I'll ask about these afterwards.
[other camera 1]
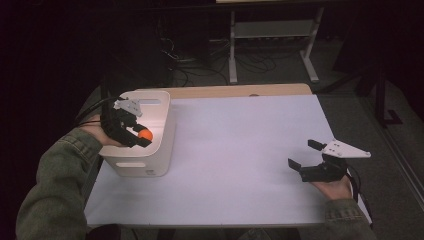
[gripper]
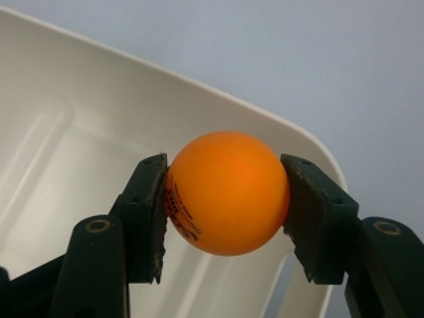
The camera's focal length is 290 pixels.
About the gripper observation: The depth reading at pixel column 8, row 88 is two hundred twenty-eight millimetres.
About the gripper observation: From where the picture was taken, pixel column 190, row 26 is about three hundred millimetres away.
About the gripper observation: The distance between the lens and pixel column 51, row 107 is two hundred seventy millimetres.
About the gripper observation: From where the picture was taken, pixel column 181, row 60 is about two hundred ninety-three millimetres away.
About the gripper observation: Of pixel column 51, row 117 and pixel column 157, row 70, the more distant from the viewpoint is pixel column 51, row 117.
